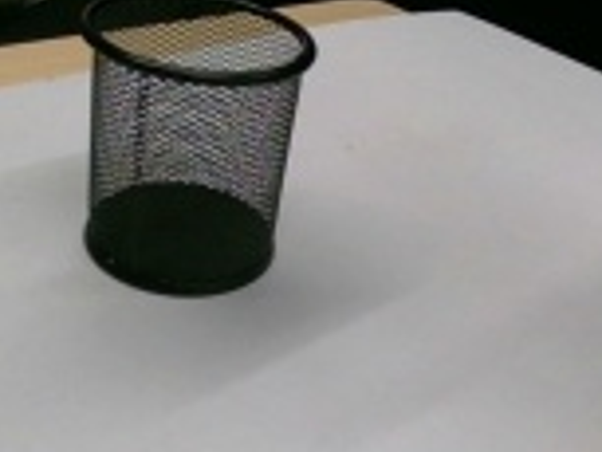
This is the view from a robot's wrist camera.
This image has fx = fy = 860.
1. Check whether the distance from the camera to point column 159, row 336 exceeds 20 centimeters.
yep
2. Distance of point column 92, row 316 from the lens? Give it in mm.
around 334 millimeters
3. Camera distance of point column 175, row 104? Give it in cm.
around 30.7 centimeters
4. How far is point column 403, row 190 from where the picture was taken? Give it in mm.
around 460 millimeters
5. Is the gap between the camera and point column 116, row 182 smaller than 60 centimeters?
yep
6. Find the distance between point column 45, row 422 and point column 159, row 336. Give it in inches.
around 2.4 inches
